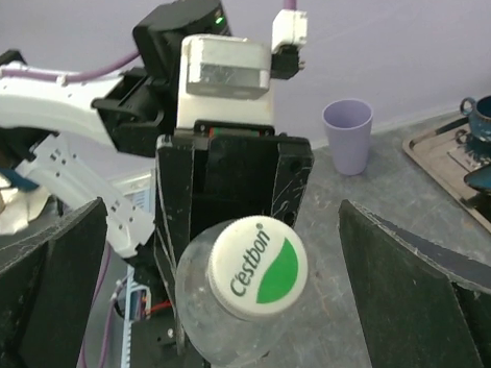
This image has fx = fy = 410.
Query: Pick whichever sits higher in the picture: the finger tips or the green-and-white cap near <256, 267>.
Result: the finger tips
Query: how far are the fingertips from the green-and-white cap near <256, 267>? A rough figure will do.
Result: around 29 mm
